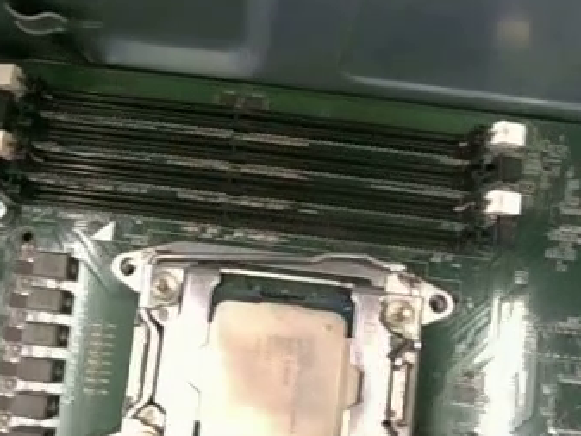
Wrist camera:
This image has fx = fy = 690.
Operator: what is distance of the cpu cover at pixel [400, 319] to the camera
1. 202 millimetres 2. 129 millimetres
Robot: 1.
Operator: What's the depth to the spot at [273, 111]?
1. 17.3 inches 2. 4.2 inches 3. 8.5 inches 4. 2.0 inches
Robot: 3.
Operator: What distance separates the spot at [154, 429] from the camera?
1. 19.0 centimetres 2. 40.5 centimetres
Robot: 1.
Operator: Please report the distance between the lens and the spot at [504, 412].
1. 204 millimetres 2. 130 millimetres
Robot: 1.
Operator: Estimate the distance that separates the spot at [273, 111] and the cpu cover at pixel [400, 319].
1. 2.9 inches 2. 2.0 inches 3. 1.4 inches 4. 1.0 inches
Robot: 1.
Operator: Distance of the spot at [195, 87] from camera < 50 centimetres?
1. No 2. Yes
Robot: 2.
